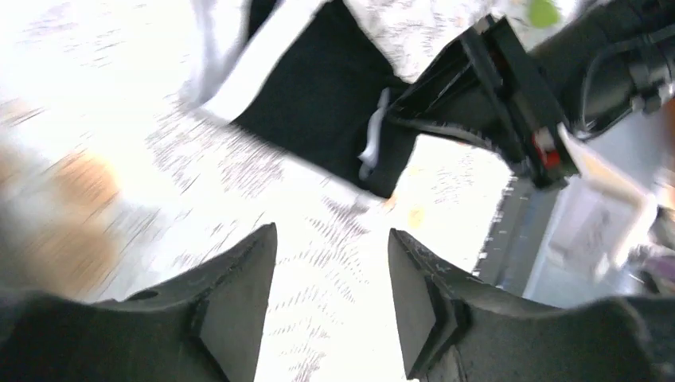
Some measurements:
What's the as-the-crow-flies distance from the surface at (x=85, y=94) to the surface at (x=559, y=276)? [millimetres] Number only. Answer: 576
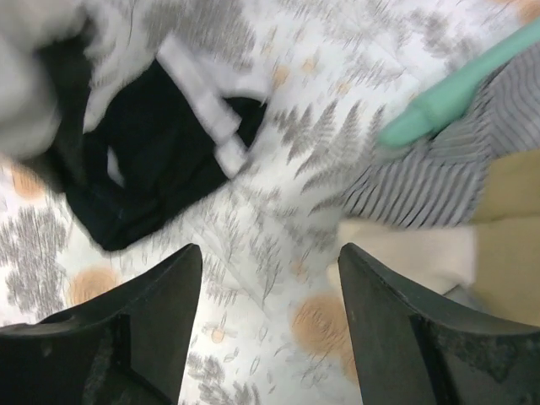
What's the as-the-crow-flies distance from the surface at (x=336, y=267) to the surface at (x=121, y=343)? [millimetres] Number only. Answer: 207
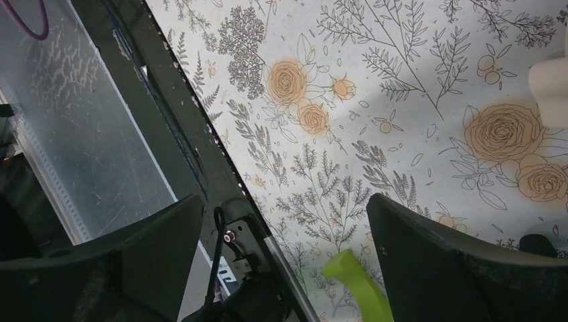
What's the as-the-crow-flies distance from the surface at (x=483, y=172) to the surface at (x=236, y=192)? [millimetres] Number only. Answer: 243
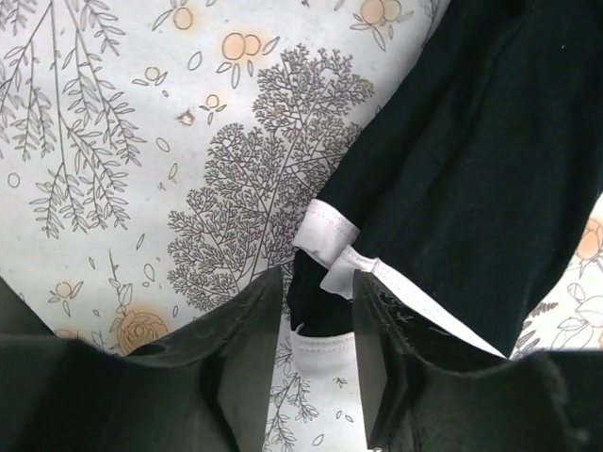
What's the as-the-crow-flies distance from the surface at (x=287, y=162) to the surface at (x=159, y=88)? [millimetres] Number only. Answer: 64
